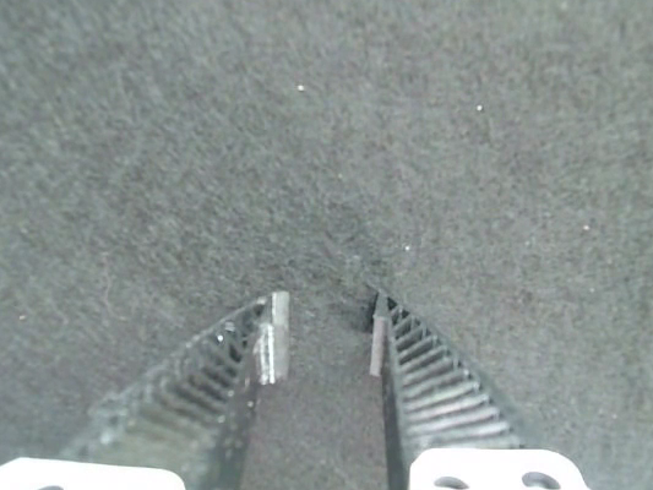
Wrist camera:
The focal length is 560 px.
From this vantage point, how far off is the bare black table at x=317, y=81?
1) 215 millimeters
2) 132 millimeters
2
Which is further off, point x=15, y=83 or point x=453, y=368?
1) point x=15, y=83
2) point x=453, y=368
1
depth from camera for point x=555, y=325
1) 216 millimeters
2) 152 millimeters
2
